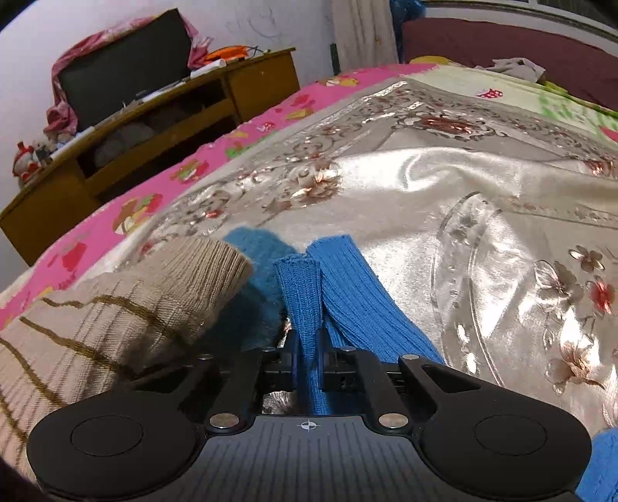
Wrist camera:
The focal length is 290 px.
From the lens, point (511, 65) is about 914 mm away.
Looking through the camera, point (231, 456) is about 46 mm away.
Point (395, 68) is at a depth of 749 mm.
